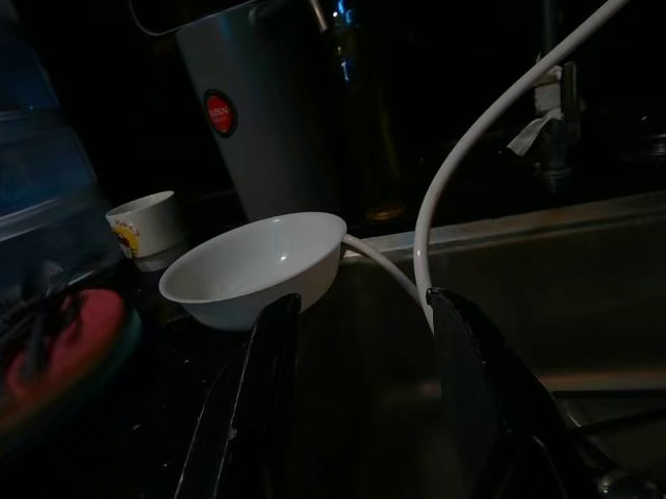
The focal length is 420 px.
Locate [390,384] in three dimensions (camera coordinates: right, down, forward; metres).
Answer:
(0.068, 0.166, 0.488)

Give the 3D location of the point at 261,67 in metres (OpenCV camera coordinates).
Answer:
(-0.067, -0.166, 0.401)

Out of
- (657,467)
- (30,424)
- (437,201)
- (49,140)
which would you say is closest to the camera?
(30,424)

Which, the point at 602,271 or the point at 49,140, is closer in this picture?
the point at 602,271

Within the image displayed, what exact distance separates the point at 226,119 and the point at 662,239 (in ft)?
1.447

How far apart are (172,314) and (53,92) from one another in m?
0.357

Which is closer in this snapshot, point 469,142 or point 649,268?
point 469,142

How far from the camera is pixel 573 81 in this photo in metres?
0.389

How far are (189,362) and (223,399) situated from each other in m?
0.267

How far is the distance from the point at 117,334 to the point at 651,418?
0.506 meters

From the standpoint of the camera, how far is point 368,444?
0.448 metres

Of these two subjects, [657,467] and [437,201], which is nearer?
[437,201]

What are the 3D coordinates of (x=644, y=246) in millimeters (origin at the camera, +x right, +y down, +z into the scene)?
(304, 5, 406)

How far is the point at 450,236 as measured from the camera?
0.453 meters

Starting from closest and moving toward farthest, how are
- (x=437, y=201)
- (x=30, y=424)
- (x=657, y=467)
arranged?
(x=30, y=424) → (x=437, y=201) → (x=657, y=467)

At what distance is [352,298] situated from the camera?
0.446 m

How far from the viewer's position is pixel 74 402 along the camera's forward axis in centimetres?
27.5

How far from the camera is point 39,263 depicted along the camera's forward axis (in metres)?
0.498

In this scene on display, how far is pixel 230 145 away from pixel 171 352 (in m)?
0.221

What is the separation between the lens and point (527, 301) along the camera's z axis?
44.9 centimetres

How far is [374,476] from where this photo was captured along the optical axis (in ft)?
1.417

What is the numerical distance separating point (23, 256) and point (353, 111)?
16.28 inches

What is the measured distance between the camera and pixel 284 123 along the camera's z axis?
16.65 inches
